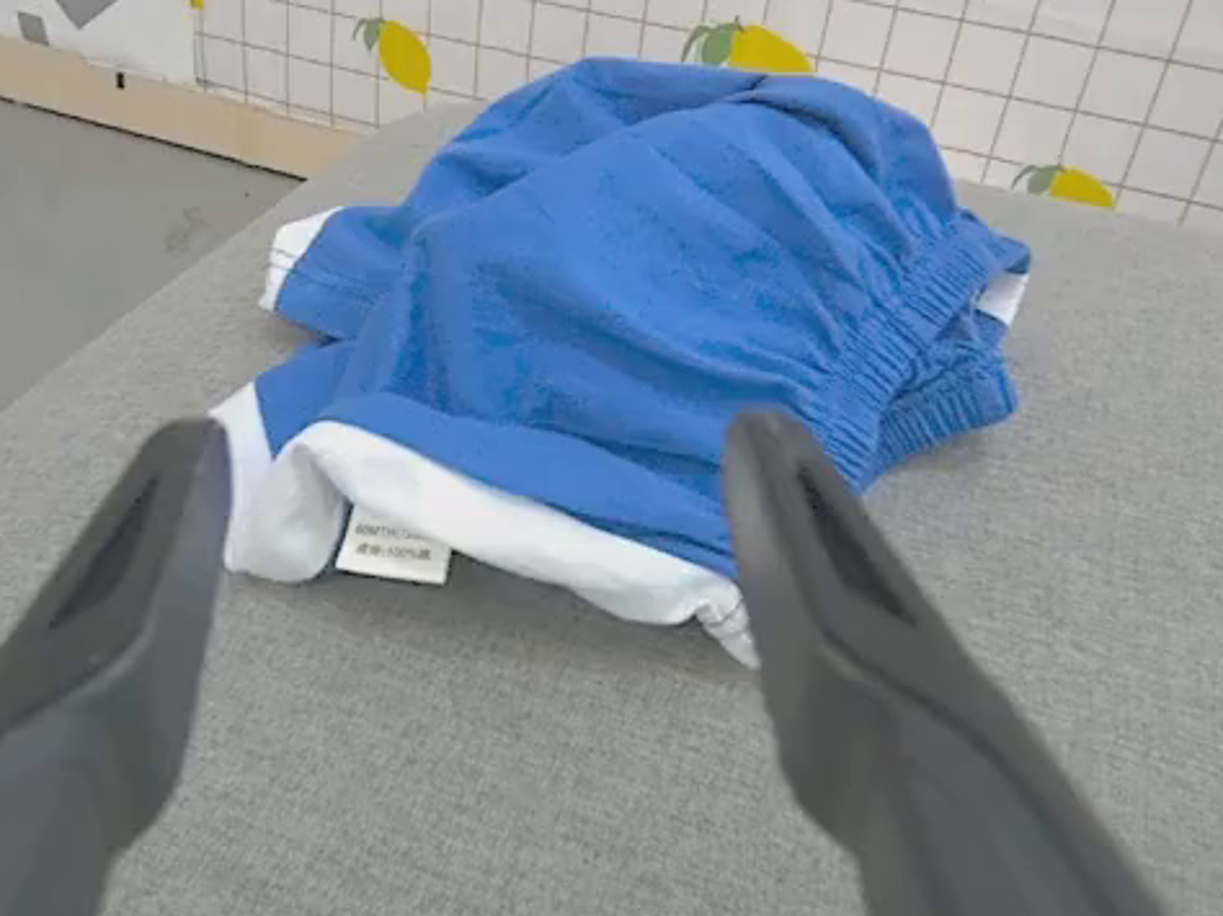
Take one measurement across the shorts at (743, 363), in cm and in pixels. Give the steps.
True size ≈ 21.7 cm
Endpoints: (262, 277), (1011, 411)
Size in the image = √((1011 - 262)² + (411 - 277)²) = 761 px
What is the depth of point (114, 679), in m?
0.082
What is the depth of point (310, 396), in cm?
31.7
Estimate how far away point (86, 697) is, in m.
0.080
